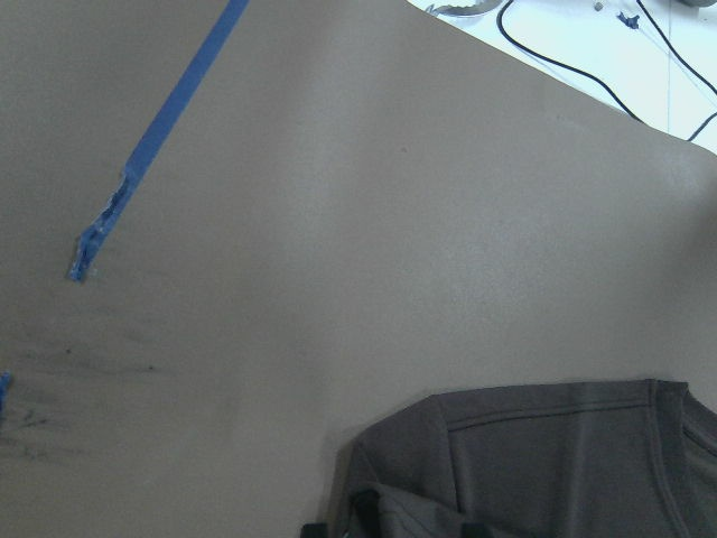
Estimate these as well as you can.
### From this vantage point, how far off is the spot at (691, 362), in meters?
0.312 m

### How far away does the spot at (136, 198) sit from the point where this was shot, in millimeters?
244 mm

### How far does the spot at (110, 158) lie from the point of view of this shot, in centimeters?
24.8 cm

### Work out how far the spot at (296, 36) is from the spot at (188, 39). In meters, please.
0.062 m

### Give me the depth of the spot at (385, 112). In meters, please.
0.310 m

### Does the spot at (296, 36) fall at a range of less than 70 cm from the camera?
yes

